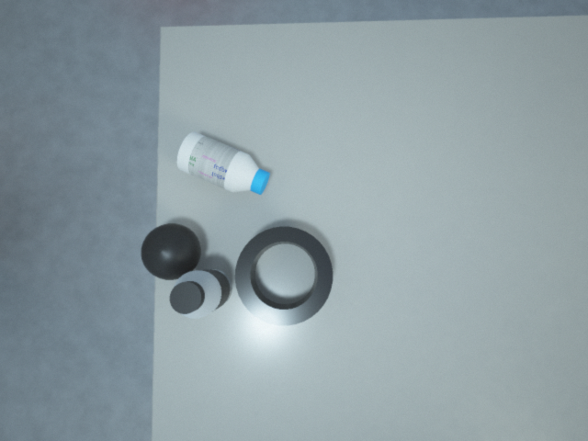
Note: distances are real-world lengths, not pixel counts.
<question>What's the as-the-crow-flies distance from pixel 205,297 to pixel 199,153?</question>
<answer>16.6 cm.</answer>
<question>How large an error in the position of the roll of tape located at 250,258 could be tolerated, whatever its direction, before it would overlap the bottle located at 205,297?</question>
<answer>1.3 cm.</answer>
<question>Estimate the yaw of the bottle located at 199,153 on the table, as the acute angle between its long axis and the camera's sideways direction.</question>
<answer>23°.</answer>
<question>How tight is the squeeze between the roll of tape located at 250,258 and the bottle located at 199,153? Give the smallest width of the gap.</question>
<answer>4.6 cm.</answer>
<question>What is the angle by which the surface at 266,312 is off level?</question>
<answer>1°.</answer>
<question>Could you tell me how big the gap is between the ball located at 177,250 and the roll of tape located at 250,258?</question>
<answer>4.7 cm.</answer>
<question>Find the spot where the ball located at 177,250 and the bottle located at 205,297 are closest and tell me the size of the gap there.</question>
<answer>0.4 cm.</answer>
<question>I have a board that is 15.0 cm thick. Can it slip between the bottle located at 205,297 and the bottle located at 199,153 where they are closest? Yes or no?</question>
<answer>No.</answer>
